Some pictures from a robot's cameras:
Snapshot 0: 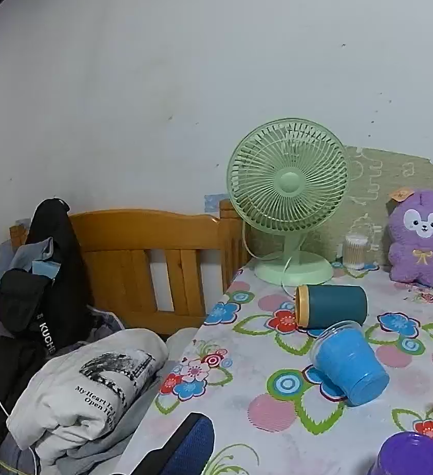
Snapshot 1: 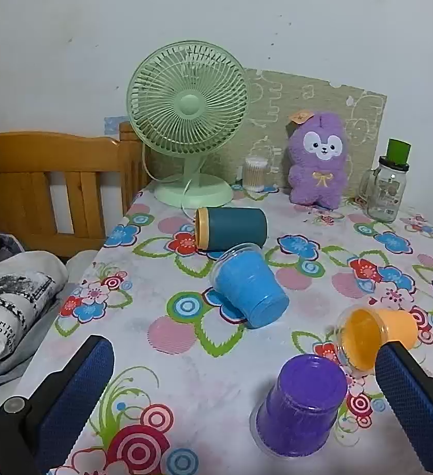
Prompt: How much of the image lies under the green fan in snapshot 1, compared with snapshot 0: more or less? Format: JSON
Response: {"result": "more"}

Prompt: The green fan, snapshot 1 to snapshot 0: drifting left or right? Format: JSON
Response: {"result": "right"}

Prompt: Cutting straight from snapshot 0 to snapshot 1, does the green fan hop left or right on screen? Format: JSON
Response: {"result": "left"}

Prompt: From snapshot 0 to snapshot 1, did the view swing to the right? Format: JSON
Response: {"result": "yes"}

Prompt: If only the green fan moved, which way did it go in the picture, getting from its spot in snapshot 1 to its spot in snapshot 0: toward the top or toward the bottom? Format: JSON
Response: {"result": "toward the bottom"}

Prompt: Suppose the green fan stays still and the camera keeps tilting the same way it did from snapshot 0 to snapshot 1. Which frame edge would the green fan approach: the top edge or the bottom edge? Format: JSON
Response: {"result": "the top edge"}

